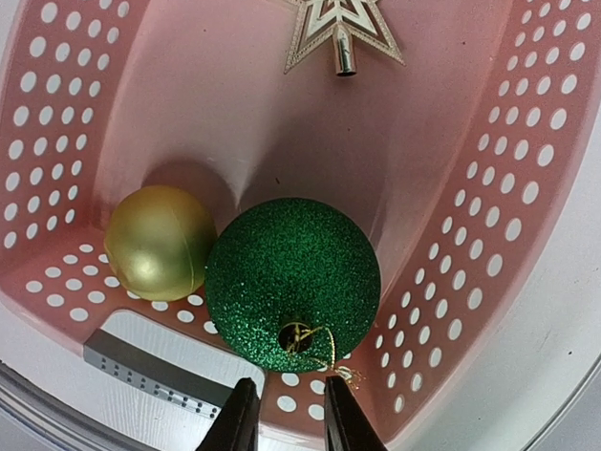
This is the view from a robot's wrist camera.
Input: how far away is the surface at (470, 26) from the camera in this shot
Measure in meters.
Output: 0.138 meters
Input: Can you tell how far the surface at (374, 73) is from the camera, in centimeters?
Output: 15.1 centimeters
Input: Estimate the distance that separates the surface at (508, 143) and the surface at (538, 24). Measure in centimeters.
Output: 6.5 centimeters
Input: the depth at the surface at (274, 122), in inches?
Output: 6.3 inches
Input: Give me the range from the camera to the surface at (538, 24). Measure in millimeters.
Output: 106 millimeters
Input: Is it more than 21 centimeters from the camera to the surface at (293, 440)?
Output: No
